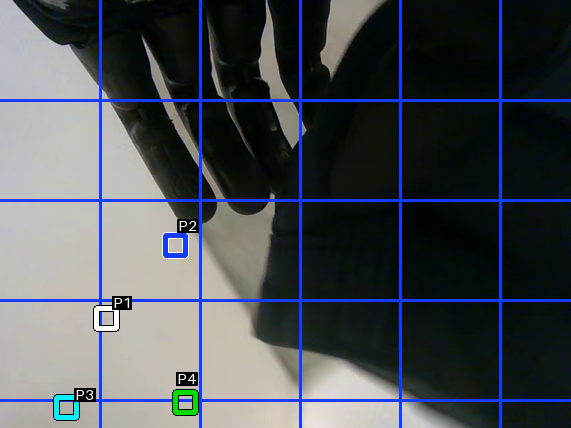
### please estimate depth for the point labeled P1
roughly 22.1 in

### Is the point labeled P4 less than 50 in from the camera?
yes

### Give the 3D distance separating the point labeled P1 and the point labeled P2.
roughly 6.4 in

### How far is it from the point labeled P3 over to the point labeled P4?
roughly 7.4 in

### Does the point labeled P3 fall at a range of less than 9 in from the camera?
no

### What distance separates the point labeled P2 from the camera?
roughly 22.2 in

